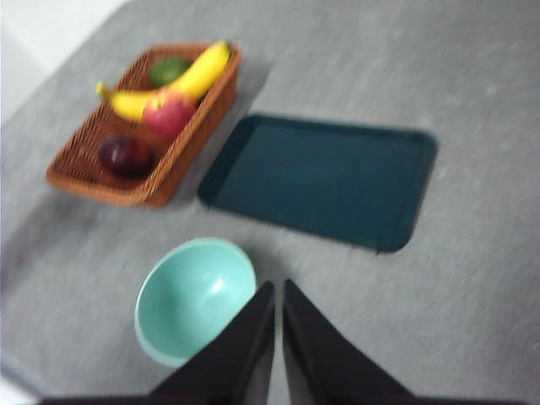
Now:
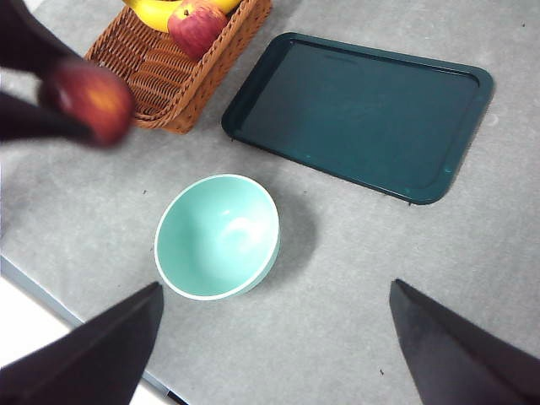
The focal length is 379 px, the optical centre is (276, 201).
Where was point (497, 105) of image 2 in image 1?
[442, 160]
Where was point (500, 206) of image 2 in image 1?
[458, 248]
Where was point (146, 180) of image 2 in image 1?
[126, 254]
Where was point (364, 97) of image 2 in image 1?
[325, 162]
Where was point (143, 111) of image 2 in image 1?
[120, 192]
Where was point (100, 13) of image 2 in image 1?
[79, 108]
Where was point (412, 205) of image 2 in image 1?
[379, 254]
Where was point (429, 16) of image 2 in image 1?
[374, 91]
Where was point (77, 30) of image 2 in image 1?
[56, 125]
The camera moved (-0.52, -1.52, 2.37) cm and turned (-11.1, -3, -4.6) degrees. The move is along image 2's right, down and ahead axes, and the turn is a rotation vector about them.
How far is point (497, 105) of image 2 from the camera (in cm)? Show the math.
In image 1: (442, 160)
Lens distortion: small
Without the rotation = (442, 160) rotated by (11.1, 3, 4.6) degrees = (479, 97)
Parallax in x = 479 - 497 = -18 px
Pixels from centre = 479 - 276 = 203 px
Depth = (focal length * move right - pixels from centre * move ahead) / parallax = (379 * (-0.52) - 203 * 2.37) / (-18) = (-197.08 - 481.11) / (-18) = -678.19 / (-18) = 37.7 cm
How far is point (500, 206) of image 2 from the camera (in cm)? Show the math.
In image 1: (458, 248)
Lens distortion: small
Without the rotation = (458, 248) rotated by (11.1, 3, 4.6) degrees = (480, 190)
Parallax in x = 480 - 500 = -20 px
Pixels from centre = 480 - 276 = 204 px
Depth = (focal length * move right - pixels from centre * move ahead) / parallax = (379 * (-0.52) - 204 * 2.37) / (-20) = (-197.08 - 483.48) / (-20) = -680.56 / (-20) = 34.0 cm
